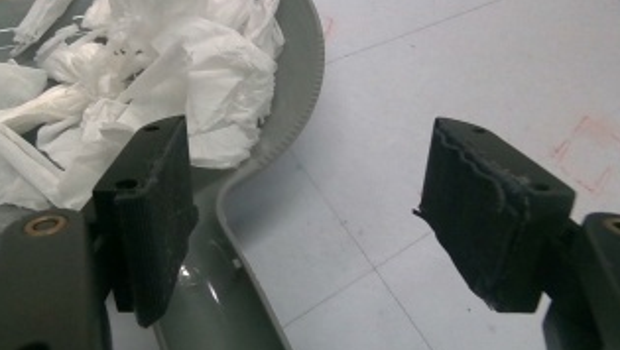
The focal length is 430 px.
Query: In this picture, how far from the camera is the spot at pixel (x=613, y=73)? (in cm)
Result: 25.1
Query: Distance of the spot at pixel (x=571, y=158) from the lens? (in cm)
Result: 21.0
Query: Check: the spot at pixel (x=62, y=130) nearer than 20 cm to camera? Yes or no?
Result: Yes.
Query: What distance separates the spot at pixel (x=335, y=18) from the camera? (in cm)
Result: 22.4
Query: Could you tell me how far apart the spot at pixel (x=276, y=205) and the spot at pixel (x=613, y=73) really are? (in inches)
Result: 8.4
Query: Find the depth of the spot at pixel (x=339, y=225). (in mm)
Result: 164
